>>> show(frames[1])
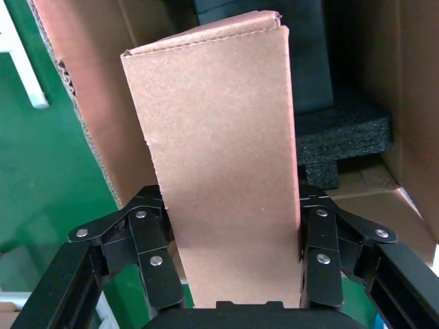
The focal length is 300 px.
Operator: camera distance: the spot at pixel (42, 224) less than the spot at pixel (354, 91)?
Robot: Nope.
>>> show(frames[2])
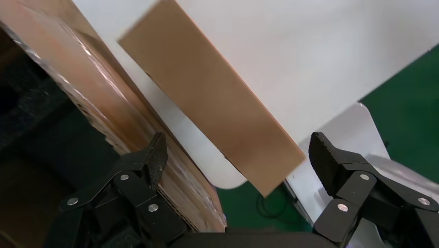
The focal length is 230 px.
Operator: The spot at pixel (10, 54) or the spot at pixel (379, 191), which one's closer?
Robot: spot at pixel (379, 191)
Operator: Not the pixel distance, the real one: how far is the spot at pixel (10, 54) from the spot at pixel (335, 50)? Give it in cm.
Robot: 58.5
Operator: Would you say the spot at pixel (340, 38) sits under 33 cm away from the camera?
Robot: Nope.
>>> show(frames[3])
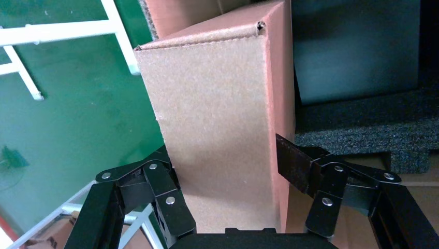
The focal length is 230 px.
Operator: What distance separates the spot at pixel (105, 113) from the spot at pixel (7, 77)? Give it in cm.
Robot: 89.2
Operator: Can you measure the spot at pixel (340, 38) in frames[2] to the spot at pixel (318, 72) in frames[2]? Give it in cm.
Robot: 8.5
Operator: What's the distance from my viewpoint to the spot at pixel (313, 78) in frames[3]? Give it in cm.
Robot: 36.5
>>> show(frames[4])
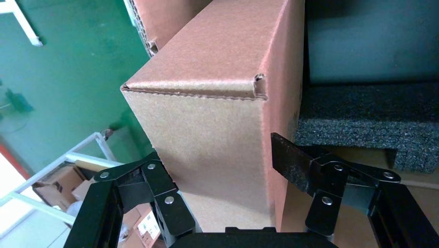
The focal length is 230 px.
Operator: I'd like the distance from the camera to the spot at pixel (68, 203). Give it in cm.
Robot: 143.2
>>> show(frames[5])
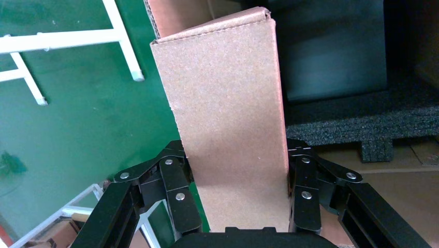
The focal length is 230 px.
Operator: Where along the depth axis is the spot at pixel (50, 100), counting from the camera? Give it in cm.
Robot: 168.4
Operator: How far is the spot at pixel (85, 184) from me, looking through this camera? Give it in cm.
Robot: 210.1
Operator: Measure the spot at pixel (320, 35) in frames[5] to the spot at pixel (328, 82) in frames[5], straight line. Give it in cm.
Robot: 8.2
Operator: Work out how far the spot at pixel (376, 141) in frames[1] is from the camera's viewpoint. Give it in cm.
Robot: 36.2
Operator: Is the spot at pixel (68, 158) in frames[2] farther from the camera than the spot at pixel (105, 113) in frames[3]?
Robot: Nope.
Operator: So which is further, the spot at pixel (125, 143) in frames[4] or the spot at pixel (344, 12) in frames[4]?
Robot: spot at pixel (125, 143) in frames[4]
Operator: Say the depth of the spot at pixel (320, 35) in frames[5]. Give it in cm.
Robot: 37.1
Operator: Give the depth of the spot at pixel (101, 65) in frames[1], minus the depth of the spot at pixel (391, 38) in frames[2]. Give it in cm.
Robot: -22.5
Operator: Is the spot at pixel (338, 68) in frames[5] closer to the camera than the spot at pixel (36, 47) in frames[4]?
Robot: Yep.
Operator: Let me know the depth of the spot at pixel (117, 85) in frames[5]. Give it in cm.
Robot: 138.0
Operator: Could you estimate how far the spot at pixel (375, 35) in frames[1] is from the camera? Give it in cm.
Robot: 37.2
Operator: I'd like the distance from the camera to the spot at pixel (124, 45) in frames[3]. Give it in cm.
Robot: 115.4
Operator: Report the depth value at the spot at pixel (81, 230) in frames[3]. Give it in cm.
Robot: 8.0
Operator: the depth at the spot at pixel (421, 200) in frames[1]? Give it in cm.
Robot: 32.9
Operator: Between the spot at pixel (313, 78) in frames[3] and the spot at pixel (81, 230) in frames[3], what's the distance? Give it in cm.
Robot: 36.8
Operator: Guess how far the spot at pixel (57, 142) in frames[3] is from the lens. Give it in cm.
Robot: 190.0
